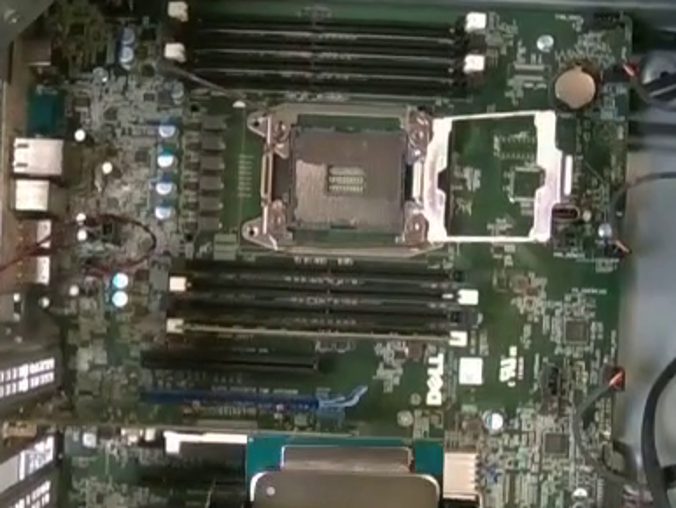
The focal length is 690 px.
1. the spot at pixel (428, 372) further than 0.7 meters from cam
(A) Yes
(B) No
(B)
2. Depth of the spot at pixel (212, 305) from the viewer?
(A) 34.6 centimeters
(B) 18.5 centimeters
(A)
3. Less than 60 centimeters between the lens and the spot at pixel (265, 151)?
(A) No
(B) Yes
(B)
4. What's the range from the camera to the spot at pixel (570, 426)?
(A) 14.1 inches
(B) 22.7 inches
(A)
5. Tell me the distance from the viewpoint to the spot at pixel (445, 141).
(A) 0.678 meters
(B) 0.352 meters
(B)
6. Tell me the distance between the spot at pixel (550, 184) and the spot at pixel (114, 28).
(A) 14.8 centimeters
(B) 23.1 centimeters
(B)
